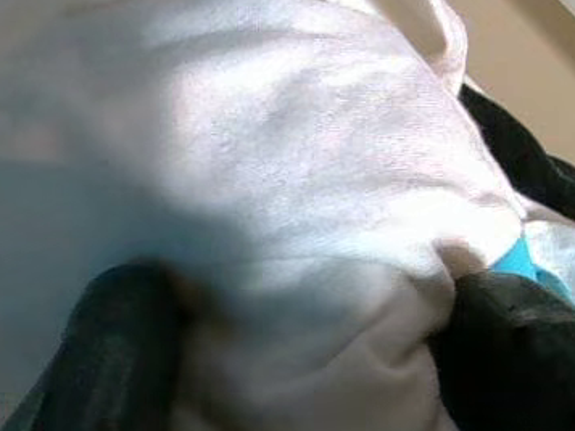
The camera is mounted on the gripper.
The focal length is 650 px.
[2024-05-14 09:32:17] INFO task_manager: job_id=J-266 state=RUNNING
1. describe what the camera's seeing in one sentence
A blurry close-up of pale, whitish-pink fabric between two dark gripper fingers, with bits of black and bright blue at the right and a tan surface in the top right corner.
2. Could you estimate how far the white cloth at (x=148, y=151) is from the camera (cm)? Return JSON.
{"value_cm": 9.5}
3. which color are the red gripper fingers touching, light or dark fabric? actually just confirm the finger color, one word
Black
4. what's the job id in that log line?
J-266
